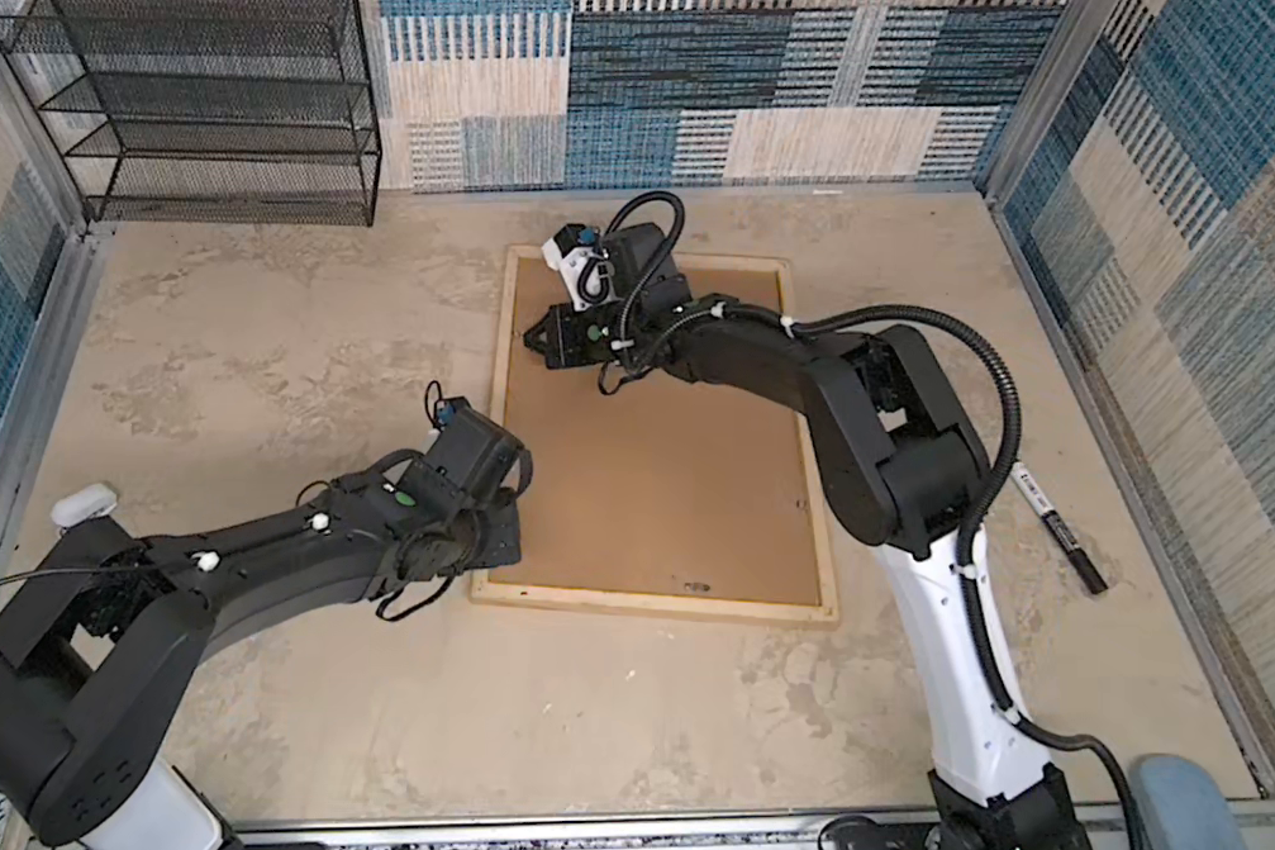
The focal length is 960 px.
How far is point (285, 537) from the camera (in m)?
0.567
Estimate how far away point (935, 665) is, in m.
0.656
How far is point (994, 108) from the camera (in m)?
1.190
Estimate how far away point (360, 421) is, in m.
1.037
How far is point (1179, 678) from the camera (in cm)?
86.6
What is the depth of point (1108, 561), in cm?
92.2
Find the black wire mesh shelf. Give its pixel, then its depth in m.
(175, 79), 1.124 m
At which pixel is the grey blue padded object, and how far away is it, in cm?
(1188, 822), 75.6 cm
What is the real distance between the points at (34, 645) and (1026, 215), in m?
1.197
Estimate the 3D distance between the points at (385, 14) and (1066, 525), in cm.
87.8
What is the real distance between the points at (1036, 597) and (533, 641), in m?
0.473
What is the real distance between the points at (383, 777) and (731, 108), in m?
0.834
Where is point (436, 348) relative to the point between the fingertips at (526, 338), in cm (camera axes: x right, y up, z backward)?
-10.2, -1.3, -2.4
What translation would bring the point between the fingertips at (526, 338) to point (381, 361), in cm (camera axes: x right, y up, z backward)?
-16.2, -2.6, -0.9
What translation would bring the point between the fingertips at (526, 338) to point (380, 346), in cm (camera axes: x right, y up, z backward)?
-16.5, -1.0, -2.3
